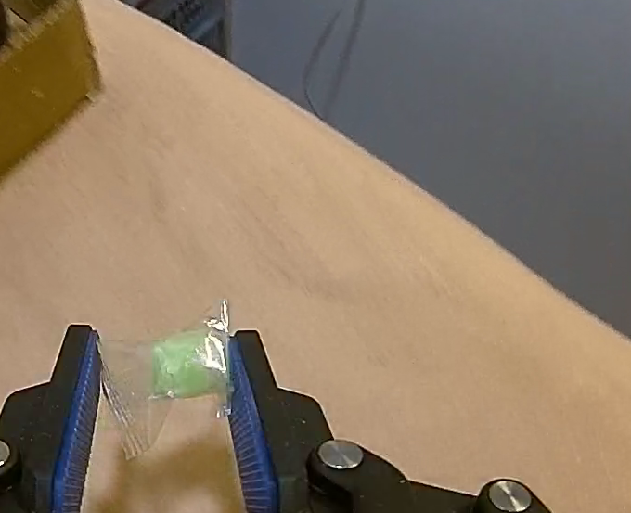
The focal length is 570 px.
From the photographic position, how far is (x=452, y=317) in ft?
0.759

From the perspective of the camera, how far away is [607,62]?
0.527 metres

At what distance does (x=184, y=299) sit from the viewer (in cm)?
21.8

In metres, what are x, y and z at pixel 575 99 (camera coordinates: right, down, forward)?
(0.308, -0.165, 0.590)

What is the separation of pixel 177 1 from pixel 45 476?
2.423 ft

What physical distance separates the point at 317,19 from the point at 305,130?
552mm

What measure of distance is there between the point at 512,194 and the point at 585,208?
11.3 centimetres

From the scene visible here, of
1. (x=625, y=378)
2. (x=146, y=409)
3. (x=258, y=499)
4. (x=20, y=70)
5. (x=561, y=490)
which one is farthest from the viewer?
(x=625, y=378)

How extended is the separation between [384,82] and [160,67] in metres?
0.558

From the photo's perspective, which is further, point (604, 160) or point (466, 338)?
point (604, 160)

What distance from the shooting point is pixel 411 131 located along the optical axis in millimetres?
809

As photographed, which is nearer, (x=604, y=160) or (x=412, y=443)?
(x=412, y=443)

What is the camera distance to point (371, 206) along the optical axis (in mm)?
244

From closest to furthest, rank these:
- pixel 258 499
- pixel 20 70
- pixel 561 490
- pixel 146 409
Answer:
pixel 258 499, pixel 146 409, pixel 20 70, pixel 561 490

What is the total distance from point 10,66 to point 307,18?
2.058 ft

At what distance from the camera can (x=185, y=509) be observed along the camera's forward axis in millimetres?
191

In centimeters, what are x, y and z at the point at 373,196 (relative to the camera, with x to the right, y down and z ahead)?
(2.5, -2.5, 24.6)

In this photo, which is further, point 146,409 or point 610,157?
point 610,157

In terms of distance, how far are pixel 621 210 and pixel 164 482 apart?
671 millimetres

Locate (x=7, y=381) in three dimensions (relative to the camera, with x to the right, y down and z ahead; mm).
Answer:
(-116, 52, 195)

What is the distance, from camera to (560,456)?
216mm

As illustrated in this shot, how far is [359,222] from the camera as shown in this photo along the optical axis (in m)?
0.241

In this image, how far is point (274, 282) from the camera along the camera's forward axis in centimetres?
22.6
